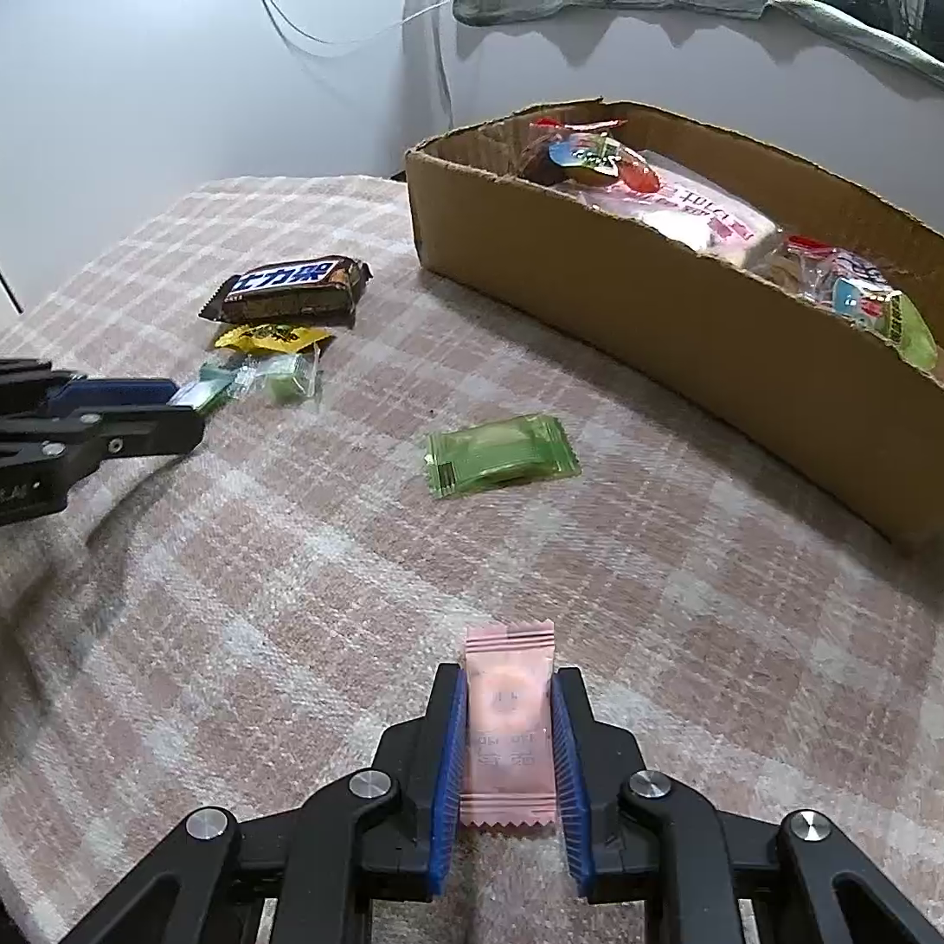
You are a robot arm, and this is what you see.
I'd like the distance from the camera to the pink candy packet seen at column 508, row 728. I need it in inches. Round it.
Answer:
approx. 5 inches
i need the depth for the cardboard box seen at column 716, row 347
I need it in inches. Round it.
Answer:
approx. 6 inches
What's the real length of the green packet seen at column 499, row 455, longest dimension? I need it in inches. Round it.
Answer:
approx. 2 inches
